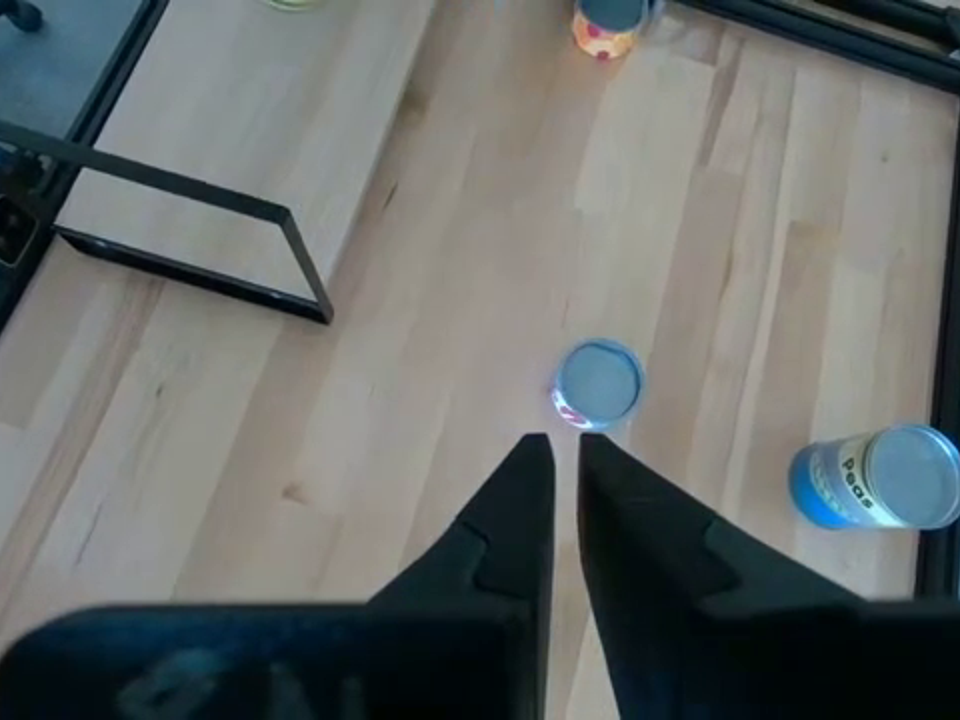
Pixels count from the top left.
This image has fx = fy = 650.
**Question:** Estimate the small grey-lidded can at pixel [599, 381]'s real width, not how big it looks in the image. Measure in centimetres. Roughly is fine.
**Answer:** That'd be about 6 centimetres.

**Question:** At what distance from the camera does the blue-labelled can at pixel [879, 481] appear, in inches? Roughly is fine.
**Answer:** It's about 16 inches away.

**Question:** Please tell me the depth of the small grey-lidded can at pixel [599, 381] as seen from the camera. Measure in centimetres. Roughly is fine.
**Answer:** Its depth is about 49 centimetres.

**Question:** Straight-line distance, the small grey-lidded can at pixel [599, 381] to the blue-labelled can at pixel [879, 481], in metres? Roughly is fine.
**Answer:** Close to 0.19 metres.

